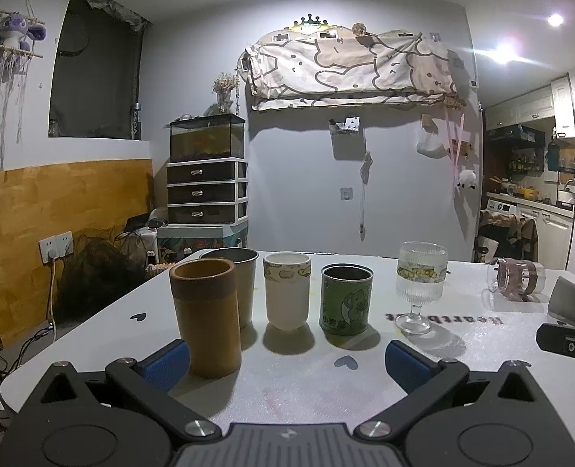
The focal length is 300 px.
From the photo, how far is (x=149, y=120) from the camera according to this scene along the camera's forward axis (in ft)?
4.63

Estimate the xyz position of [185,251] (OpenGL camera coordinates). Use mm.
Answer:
(-409, -64, -1145)

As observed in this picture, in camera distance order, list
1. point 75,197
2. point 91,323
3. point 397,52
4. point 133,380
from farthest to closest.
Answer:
point 397,52, point 75,197, point 91,323, point 133,380

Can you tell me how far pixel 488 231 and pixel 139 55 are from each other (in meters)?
2.13

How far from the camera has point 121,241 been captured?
1.15 meters

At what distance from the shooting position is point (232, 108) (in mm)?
1328

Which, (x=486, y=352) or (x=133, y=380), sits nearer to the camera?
(x=133, y=380)

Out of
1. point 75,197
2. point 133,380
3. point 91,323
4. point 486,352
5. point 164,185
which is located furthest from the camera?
point 164,185

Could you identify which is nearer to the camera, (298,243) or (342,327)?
(342,327)

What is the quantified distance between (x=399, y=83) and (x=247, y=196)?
0.87m

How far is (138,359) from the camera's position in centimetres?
31.3

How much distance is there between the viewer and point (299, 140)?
4.292 ft

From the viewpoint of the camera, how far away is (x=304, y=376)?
0.30 metres

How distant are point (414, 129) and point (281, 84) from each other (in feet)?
2.05

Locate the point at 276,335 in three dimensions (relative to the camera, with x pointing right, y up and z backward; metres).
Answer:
(-0.015, -0.137, -0.384)

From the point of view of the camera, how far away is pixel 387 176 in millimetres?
1264

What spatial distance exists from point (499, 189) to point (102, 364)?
12.052 ft

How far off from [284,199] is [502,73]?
2147 mm

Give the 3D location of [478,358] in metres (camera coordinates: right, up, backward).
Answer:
(0.250, -0.153, -0.299)

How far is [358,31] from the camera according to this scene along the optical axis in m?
1.09

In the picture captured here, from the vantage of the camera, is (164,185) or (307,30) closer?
(307,30)

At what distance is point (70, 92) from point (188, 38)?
0.70 meters

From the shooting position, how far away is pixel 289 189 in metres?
1.36
